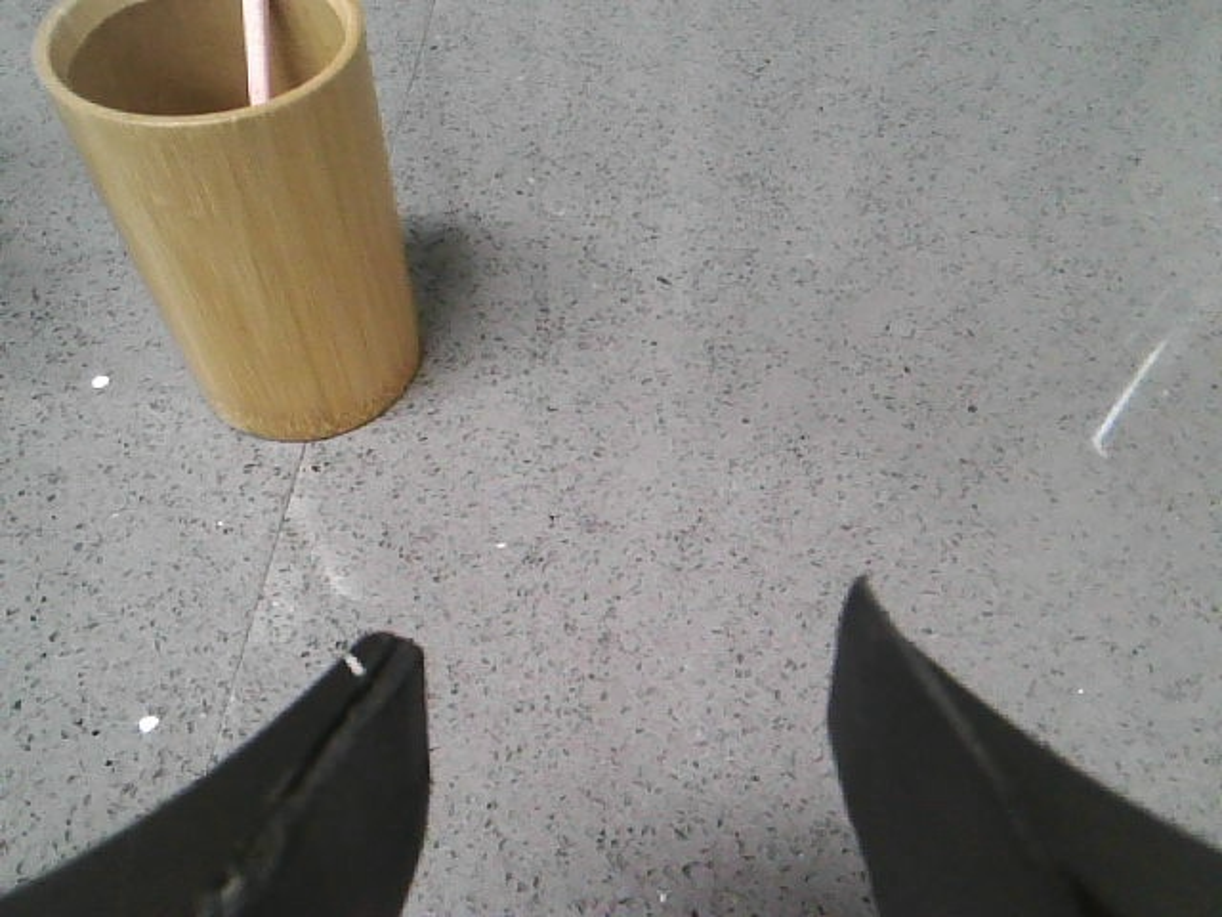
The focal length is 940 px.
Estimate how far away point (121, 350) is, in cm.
35.2
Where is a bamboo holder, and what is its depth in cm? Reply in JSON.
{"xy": [256, 218], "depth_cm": 24.9}
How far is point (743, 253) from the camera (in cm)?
39.1
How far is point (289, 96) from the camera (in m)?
0.233
